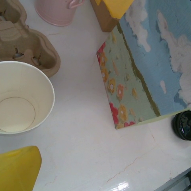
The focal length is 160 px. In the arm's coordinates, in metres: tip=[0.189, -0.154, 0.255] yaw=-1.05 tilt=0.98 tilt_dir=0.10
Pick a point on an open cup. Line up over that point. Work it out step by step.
Open cup: pixel (16, 99)
Going straight down, the gripper lands at: (48, 160)
Gap right in the image: about -0.073 m
Gap up in the image: about 0.096 m
Image right, in the arm's axes = (cos(yaw), sin(yaw)) = (cos(-1.05), sin(-1.05)) = (0.498, -0.867)
Image up, in the arm's axes = (-sin(yaw), cos(yaw)) = (0.867, 0.498)
Move = gap right * image right + gap up * image up = -0.073 * (0.498, -0.867) + 0.096 * (0.867, 0.498) = (0.047, 0.111) m
New position = tip + move = (0.189, -0.154) + (0.047, 0.111) = (0.236, -0.043) m
Distance to move = sqrt(0.047^2 + 0.111^2) = 0.121 m
Already lined up (within 0.02 m)? 0.121 >= 0.02, so no
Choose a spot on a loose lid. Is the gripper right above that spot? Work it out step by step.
Loose lid: pixel (186, 126)
Going straight down, the gripper lands at: (48, 160)
Gap right in the image: about 0.382 m
Gap up in the image: about 0.100 m
Image right, in the arm's axes = (cos(yaw), sin(yaw)) = (cos(-1.05), sin(-1.05)) = (0.498, -0.867)
Image up, in the arm's axes = (-sin(yaw), cos(yaw)) = (0.867, 0.498)
Move = gap right * image right + gap up * image up = 0.382 * (0.498, -0.867) + 0.100 * (0.867, 0.498) = (0.277, -0.281) m
New position = tip + move = (0.189, -0.154) + (0.277, -0.281) = (0.466, -0.435) m
Distance to move = sqrt(0.277^2 + (-0.281)^2) = 0.395 m
Lined up (within 0.02 m)? 0.395 >= 0.02, so no
